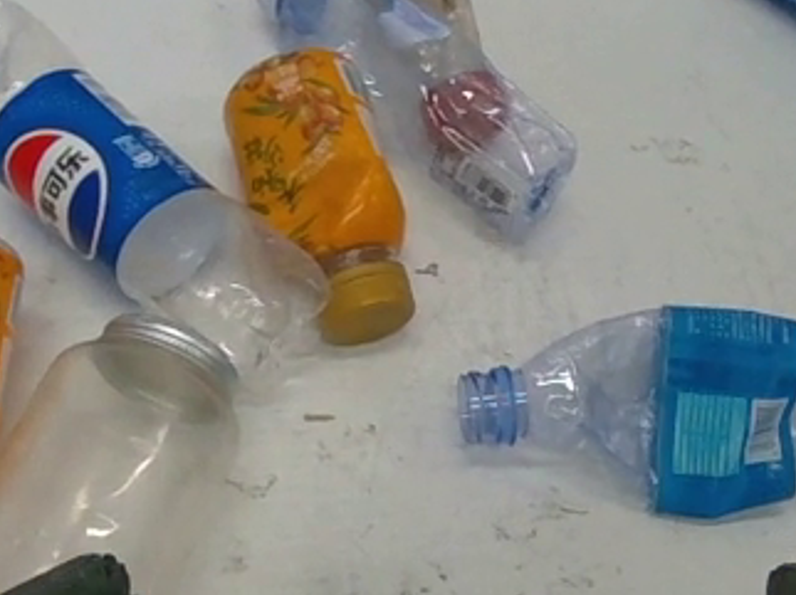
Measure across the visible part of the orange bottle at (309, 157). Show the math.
Real size: about 12.2 cm
Edges: (273, 56), (373, 338)
Size in the image = sqrt((373 - 273)^2 + (338 - 56)^2) = 299 px
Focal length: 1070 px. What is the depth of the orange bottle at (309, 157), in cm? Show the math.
Distance = focal length * real size / size in the image = 1070 * 12.2 / 299 = 43.7 cm
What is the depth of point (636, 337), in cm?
43.7
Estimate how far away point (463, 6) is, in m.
0.497
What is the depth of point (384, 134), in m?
0.493
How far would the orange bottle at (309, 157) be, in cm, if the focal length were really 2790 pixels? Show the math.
Distance = focal length * real size / size in the image = 2790 * 12.2 / 299 = 113.8 cm
